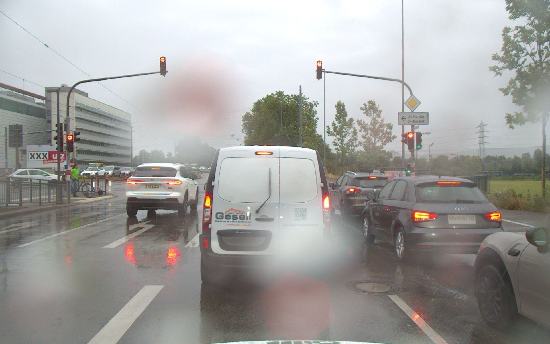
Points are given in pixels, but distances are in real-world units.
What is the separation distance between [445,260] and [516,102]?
12.6m

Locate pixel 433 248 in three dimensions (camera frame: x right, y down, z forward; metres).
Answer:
(2.41, 1.19, 7.25)

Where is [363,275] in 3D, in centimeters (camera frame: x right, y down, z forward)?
(105, 126, 577)

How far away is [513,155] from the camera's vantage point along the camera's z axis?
21739mm

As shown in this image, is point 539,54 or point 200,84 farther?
point 539,54

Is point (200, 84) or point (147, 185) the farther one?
point (147, 185)

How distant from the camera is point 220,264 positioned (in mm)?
5621

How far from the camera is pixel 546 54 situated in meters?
16.6

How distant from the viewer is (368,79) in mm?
23389

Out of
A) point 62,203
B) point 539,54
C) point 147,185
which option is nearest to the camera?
point 147,185

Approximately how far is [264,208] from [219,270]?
0.90m

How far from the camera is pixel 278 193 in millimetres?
5741

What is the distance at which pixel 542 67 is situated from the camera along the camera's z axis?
1695cm

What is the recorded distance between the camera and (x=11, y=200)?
15337 millimetres

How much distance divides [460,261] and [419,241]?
67 cm

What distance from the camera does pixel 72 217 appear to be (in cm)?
2284

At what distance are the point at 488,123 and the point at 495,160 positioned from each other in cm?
171

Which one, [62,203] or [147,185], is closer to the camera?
[147,185]

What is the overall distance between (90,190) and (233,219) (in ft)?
65.3

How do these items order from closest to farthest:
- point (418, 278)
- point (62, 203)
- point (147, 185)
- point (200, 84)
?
point (200, 84), point (418, 278), point (147, 185), point (62, 203)

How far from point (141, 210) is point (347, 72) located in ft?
43.8

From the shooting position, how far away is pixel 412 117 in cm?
2313

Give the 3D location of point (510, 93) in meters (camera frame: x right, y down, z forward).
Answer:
(9.20, -2.89, 18.41)
